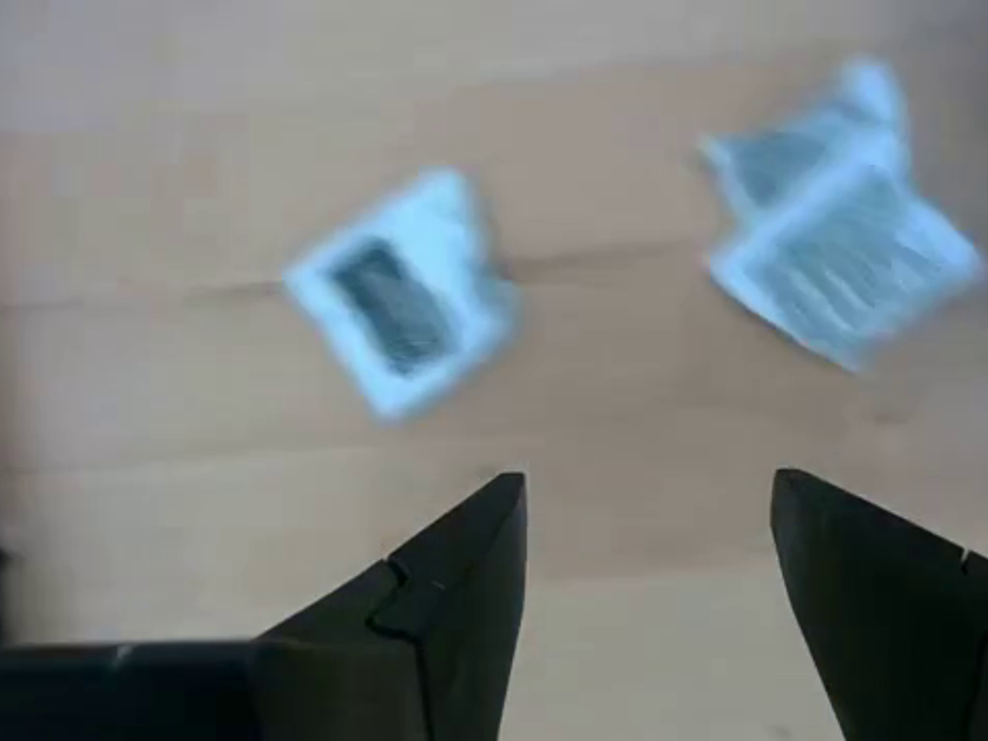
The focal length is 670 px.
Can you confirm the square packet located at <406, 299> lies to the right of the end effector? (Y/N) N
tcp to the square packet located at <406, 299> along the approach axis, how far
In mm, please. 80 millimetres or so.
